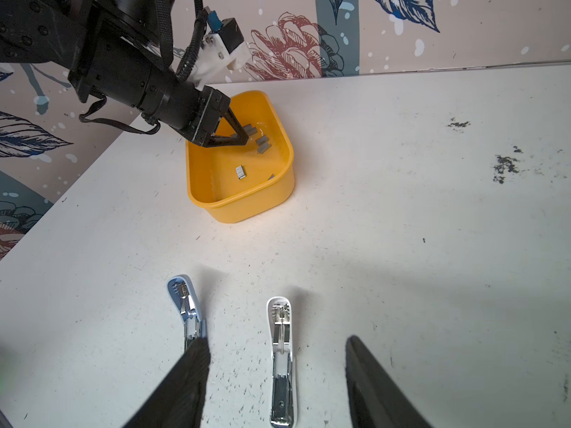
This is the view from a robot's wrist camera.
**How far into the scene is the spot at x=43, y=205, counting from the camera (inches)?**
Approx. 22.7 in.

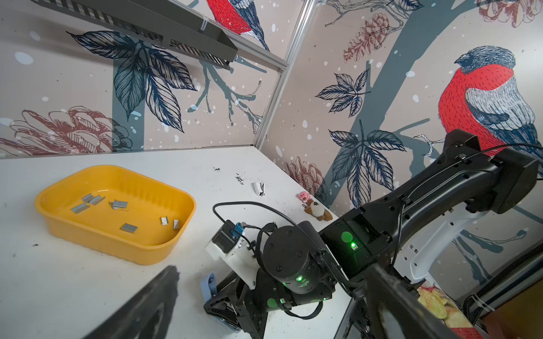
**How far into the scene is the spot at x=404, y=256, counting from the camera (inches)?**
Approx. 15.6 in.

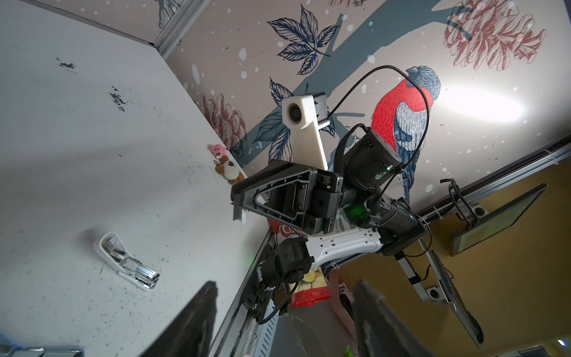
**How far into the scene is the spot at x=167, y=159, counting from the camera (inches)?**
Approx. 19.1 in.

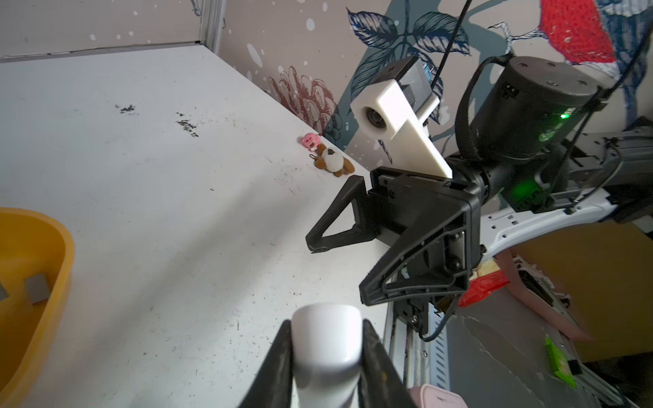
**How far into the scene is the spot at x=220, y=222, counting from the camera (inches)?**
Approx. 14.0 in.

